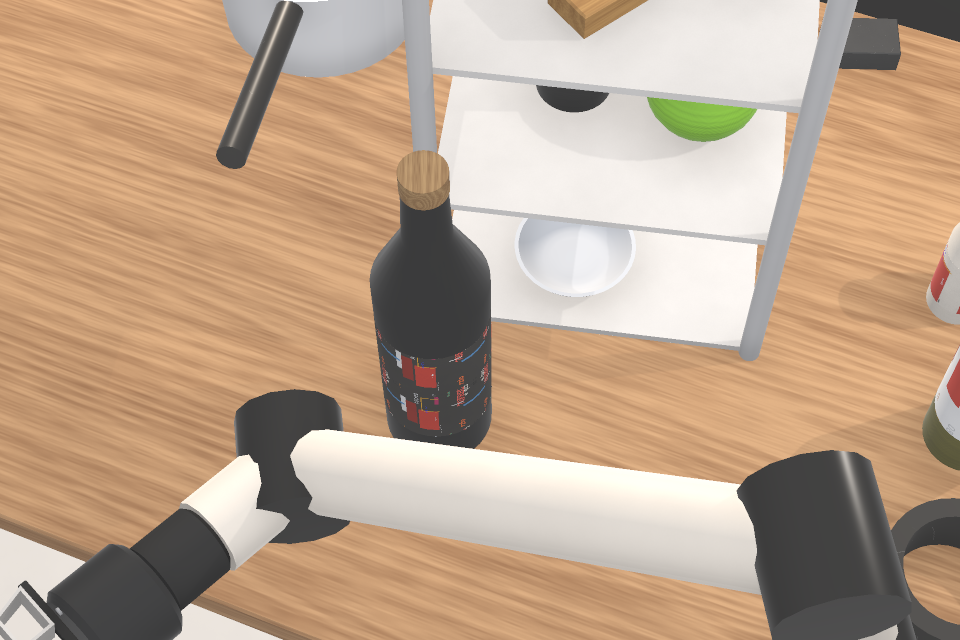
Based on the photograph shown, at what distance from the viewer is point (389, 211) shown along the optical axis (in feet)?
4.234

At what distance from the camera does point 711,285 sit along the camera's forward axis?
4.089ft

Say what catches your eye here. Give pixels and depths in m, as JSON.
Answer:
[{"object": "box", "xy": [872, 45], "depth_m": 1.342}]

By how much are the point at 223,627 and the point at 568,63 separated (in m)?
1.163

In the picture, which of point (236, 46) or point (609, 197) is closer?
point (609, 197)

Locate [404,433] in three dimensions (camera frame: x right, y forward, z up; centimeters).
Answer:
(-5.3, 116.1, -7.9)

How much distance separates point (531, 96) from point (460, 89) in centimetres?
5.0

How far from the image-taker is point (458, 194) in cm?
111.7

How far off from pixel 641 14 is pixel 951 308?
0.370 metres

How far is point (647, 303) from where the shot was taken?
1.239 m

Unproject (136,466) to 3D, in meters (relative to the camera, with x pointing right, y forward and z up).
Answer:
(-0.245, 1.182, -0.104)

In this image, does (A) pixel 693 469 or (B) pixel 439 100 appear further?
(B) pixel 439 100

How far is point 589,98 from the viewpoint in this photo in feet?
3.729

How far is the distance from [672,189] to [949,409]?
0.791ft

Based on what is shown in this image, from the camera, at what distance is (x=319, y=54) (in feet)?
4.369

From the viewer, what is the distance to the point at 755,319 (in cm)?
117.0

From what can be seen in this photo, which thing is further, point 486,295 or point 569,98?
point 569,98

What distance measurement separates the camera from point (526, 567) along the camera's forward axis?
114.0cm
